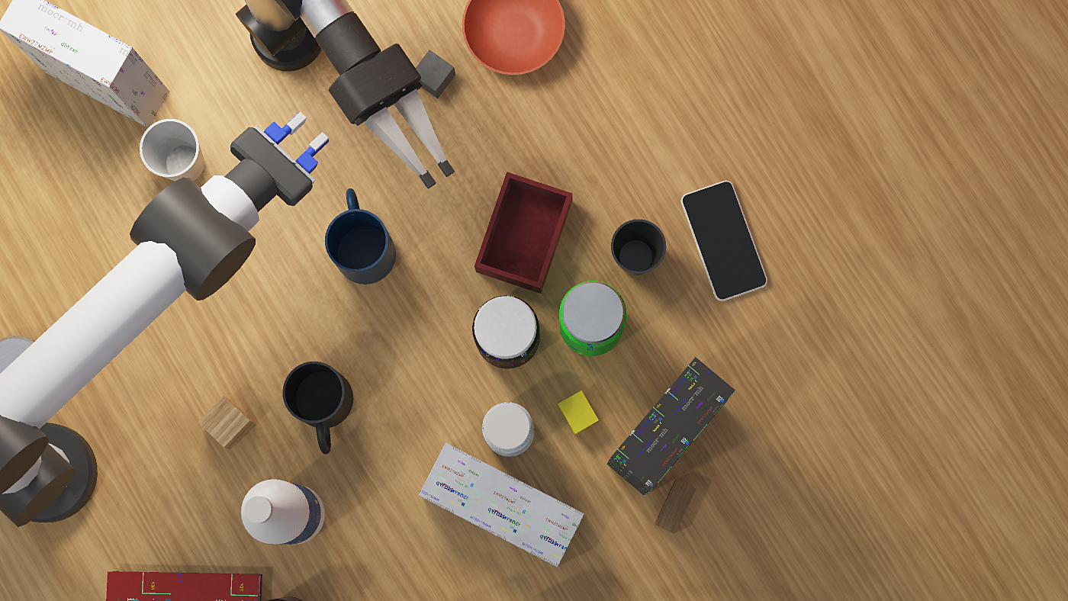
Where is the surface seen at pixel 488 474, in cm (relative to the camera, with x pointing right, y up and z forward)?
(-5.6, -21.6, 232.8)

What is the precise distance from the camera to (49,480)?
87.16 inches

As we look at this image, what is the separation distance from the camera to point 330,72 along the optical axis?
2.473 meters

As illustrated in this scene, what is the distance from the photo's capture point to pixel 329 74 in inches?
97.35

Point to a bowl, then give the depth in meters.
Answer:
(513,33), 2.473 meters

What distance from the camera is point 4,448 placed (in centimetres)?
200.6

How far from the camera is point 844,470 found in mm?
2395

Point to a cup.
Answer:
[638,246]

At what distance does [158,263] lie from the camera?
6.828 feet

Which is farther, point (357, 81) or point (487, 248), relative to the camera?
point (487, 248)

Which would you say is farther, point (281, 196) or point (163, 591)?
point (163, 591)

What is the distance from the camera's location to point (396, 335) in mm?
2426

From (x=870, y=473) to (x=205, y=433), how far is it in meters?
0.855

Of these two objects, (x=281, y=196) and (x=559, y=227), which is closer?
(x=281, y=196)

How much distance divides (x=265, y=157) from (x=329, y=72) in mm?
330

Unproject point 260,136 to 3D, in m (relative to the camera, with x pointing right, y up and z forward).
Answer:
(-0.319, 0.191, 2.182)

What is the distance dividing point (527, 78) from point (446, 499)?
1.865 feet

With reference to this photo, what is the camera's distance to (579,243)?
2.439 m

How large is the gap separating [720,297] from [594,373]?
0.190 metres
